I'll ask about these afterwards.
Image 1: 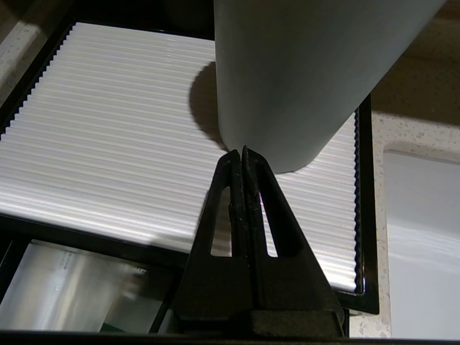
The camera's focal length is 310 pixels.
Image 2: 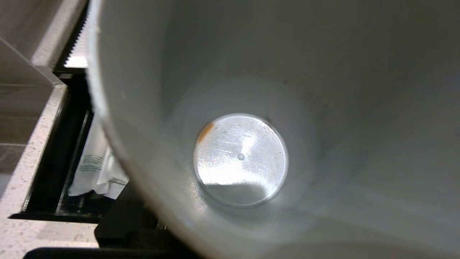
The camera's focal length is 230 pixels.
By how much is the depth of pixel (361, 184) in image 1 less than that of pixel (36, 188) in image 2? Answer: 53 mm
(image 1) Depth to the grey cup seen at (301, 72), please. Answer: ~107 mm
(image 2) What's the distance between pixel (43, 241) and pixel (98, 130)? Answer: ~125 mm
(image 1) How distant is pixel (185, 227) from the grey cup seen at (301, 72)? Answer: ~90 mm
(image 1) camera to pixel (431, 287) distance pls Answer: ~335 mm
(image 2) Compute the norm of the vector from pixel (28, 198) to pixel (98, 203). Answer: ~63 mm
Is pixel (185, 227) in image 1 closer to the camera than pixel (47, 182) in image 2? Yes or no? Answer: yes
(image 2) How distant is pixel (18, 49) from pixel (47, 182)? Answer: ~161 mm
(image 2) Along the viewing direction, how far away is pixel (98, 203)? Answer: ~234 mm
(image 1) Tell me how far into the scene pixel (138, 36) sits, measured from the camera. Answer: ~218 mm
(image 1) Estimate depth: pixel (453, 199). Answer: ~296 mm
